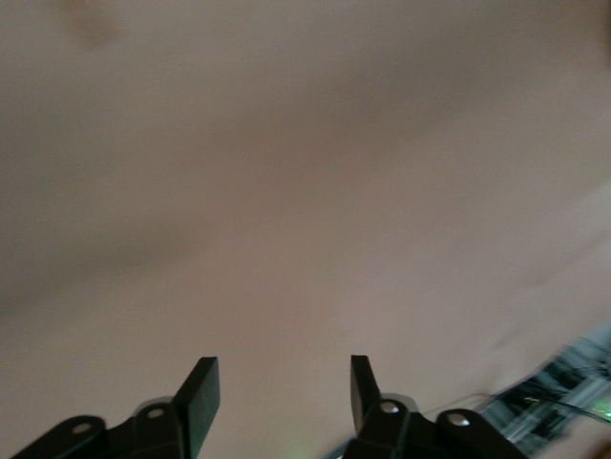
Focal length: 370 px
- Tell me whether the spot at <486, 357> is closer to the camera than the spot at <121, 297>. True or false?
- False.
